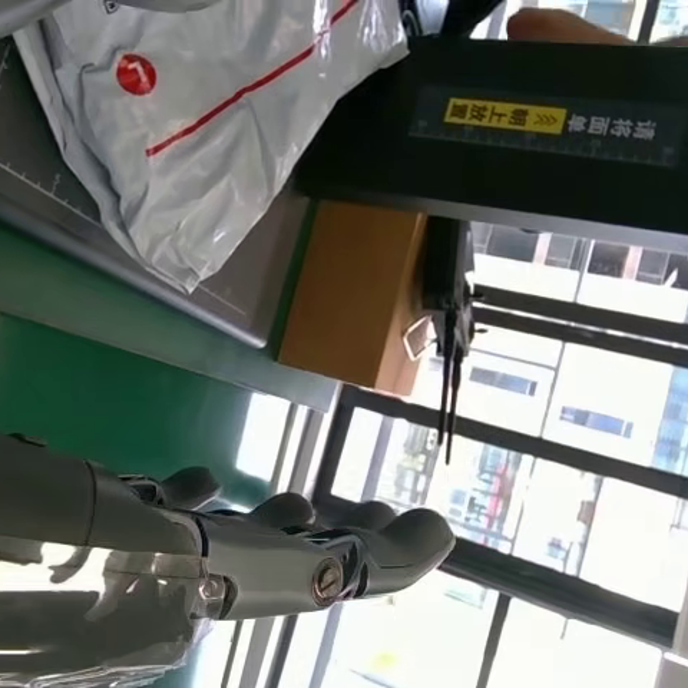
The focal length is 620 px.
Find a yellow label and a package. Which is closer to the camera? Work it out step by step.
Yellow label: at (480, 113), depth ≈ 51.2 cm
Package: at (189, 96), depth ≈ 32.7 cm
Comparison: 32.7 < 51.2
Closer: package
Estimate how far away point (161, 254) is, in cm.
34.8
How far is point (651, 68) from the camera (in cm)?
46.8
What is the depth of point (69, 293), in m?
0.382
